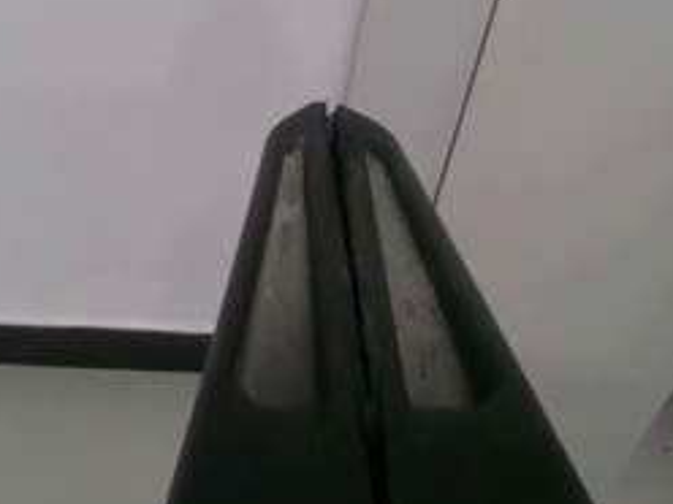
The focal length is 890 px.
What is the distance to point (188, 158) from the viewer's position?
87.8 cm

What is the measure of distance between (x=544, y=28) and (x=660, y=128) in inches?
4.71

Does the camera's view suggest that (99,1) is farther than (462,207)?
Yes

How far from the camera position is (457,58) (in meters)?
0.529

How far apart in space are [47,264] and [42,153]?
0.154 meters

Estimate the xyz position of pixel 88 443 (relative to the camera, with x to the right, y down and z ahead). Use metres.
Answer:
(-0.289, 0.219, 1.008)

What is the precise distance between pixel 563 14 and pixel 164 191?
0.522 m

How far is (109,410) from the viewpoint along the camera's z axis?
1.034 metres

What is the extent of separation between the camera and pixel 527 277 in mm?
641

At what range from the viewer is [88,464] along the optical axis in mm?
992

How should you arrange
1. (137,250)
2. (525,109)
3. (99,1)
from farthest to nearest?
(137,250), (99,1), (525,109)

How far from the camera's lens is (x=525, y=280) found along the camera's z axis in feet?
2.109

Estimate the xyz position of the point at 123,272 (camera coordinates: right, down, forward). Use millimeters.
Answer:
(-243, 22, 977)

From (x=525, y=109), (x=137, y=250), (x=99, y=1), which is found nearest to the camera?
(x=525, y=109)

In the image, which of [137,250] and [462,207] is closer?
[462,207]

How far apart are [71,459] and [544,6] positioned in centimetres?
75.5

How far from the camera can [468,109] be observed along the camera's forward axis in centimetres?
52.2

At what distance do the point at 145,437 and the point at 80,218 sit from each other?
0.910 ft

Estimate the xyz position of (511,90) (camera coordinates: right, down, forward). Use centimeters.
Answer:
(10.0, -9.5, 51.7)

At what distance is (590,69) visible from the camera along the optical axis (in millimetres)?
516

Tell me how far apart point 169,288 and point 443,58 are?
21.46 inches

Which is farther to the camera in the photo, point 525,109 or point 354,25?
point 354,25

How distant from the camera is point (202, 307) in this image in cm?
100.6
